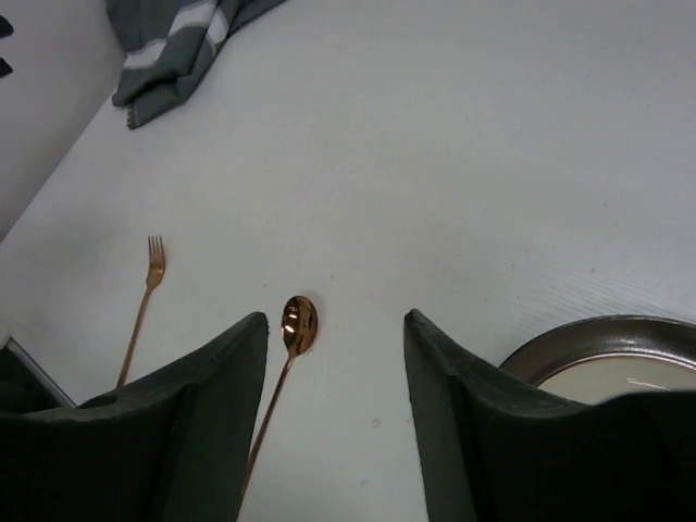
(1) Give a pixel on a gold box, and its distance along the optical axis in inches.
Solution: not in this picture
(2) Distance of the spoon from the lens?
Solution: 15.0 inches
